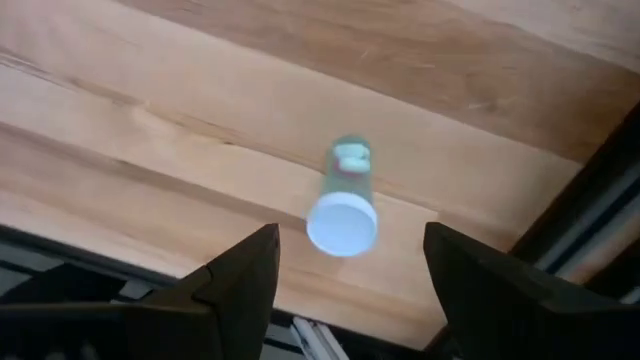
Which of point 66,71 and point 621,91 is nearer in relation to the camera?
point 621,91

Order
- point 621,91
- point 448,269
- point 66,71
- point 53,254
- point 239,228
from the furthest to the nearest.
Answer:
1. point 53,254
2. point 239,228
3. point 66,71
4. point 621,91
5. point 448,269

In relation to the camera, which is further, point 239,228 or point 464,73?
point 239,228

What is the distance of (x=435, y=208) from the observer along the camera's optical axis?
0.186 meters

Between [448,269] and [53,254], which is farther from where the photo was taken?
[53,254]

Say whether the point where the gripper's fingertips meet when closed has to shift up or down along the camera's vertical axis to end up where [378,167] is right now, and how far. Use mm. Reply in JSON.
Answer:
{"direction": "up", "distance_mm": 25}

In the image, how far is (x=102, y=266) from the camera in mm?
248

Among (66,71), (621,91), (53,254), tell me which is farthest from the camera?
(53,254)

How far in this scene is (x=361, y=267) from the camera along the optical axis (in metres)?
0.219

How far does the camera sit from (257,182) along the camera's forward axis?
0.194 m

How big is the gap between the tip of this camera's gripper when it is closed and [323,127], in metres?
0.076

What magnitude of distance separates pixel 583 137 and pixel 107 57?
0.782 ft

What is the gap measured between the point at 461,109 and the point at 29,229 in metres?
0.299

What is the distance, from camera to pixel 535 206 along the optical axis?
17.7 centimetres

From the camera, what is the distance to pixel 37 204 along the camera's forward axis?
0.219 meters

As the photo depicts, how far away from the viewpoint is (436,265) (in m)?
0.096

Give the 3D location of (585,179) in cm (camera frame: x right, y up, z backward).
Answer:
(13.3, 0.0, -16.5)

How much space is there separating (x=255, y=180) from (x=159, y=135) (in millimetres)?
59

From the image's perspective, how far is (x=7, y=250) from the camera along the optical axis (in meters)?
0.241

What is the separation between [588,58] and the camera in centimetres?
14.0

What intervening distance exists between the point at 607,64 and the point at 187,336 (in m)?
0.187

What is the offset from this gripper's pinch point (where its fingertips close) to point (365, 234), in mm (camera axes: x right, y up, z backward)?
(5, -4, -22)

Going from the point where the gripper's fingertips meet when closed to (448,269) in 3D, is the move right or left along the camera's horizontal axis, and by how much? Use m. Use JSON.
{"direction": "right", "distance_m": 0.023}

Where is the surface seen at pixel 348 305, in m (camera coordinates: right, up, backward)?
(0.016, -0.094, -0.242)

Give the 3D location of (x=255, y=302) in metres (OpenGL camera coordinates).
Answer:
(-0.017, -0.030, -0.078)

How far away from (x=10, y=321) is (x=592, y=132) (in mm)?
205

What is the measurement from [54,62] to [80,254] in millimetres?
146
